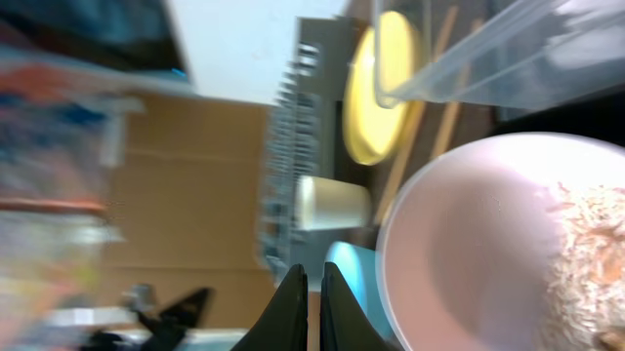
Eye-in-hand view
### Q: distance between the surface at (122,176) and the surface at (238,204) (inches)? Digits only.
15.6

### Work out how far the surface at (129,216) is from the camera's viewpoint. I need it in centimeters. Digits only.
105.1

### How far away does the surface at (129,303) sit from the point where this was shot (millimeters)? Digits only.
535

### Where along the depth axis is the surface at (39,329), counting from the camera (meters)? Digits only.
0.977

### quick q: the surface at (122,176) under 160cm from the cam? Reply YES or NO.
YES.

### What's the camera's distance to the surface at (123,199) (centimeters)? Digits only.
105.3

